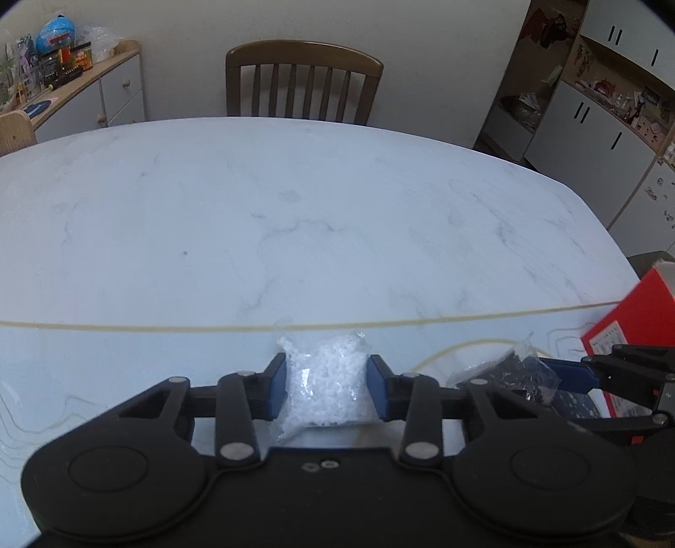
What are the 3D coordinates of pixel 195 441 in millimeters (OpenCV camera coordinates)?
(-70, 80, 138)

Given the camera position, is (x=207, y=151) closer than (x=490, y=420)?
No

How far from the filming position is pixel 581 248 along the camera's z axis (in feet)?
1.081

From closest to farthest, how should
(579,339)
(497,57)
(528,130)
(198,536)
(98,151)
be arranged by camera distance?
(198,536) < (579,339) < (98,151) < (497,57) < (528,130)

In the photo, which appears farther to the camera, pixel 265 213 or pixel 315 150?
pixel 315 150

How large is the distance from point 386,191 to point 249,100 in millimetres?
747

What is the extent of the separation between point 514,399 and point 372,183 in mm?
265

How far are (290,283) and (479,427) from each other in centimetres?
16.2

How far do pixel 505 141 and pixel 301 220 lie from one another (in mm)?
2826

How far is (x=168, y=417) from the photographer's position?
68 mm

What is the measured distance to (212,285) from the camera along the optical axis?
19.9 cm

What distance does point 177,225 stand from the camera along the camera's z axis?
226 mm

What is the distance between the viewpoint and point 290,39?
674 mm

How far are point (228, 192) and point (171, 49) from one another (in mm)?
859

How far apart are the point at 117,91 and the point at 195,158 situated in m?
0.638

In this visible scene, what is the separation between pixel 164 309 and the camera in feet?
0.595

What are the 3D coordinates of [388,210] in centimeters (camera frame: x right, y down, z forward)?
(5.2, -7.1, 28.0)

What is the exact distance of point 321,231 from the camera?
9.74 inches

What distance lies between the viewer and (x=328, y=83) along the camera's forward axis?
80.2 cm

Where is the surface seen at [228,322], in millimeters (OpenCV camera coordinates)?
(-64, 21, 185)

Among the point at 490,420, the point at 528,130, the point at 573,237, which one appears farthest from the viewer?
the point at 528,130

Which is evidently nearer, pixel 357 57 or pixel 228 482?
pixel 228 482

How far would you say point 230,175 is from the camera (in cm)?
27.4
